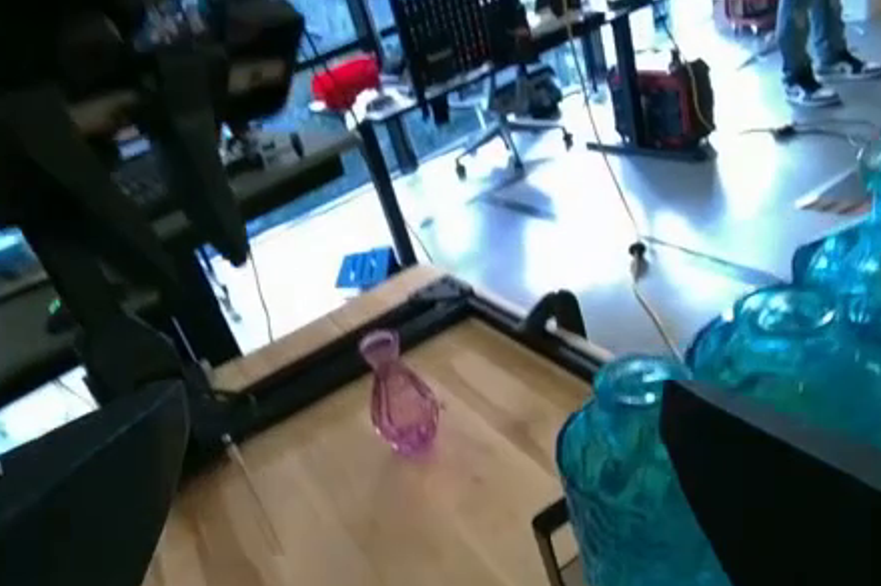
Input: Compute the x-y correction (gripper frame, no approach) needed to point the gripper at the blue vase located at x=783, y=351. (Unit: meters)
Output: right: 0.130 m, then down: 0.041 m
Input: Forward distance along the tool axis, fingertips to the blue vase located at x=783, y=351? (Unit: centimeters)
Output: 10.3 cm
